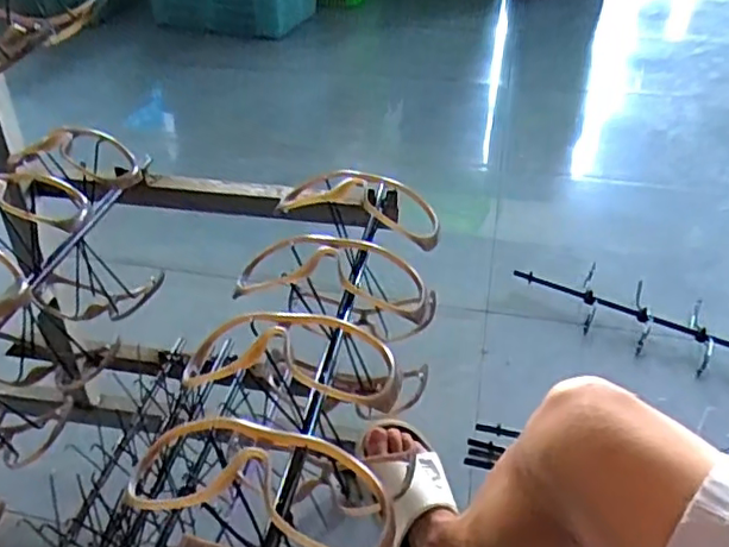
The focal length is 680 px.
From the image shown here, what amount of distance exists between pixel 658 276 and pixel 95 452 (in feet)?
3.37

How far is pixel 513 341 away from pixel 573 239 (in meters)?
0.31

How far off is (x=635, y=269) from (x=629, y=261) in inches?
0.95

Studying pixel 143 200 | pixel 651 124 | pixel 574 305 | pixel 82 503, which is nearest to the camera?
pixel 82 503

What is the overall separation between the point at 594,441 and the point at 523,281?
0.81 m

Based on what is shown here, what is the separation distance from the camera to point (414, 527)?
76.0cm

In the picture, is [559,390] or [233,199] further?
[233,199]

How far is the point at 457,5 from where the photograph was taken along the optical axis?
206.5 cm

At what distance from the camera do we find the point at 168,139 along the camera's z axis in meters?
2.10

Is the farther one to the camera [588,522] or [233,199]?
[233,199]

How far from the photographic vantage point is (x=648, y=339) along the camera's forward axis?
1149 millimetres

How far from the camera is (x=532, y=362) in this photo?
44.08 inches

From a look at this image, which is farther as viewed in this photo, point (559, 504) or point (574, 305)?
point (574, 305)

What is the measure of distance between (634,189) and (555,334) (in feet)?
1.84

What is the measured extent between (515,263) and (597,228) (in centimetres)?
22.6

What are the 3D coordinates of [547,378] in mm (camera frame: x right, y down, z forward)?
(282, 163, 1069)

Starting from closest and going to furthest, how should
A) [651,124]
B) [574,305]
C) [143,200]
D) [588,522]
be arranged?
[588,522], [143,200], [574,305], [651,124]

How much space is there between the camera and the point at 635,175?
1628mm

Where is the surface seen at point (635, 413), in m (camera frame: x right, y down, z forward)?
(0.178, 0.092, 0.458)

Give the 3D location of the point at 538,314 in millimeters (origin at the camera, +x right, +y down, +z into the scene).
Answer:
(299, 71, 1195)

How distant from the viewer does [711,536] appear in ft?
1.32

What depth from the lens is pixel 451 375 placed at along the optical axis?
3.499ft

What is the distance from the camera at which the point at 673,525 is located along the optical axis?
0.43 m
